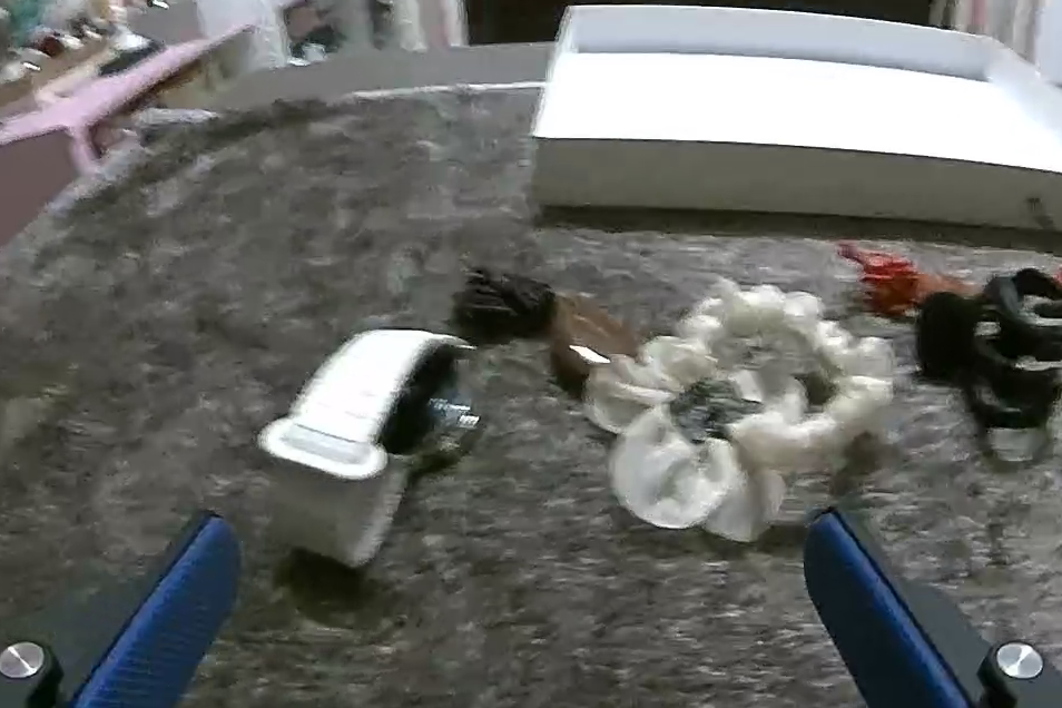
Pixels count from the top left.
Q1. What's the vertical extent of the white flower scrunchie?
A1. About 3.1 cm.

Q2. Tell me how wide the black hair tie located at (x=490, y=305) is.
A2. About 2.3 cm.

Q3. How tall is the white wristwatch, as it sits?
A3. About 3.6 cm.

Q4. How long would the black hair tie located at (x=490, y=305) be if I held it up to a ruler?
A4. About 3.3 cm.

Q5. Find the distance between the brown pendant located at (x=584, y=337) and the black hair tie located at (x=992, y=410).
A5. About 13.4 cm.

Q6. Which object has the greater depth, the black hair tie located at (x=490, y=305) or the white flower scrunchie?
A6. The black hair tie.

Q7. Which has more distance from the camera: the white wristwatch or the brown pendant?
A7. The brown pendant.

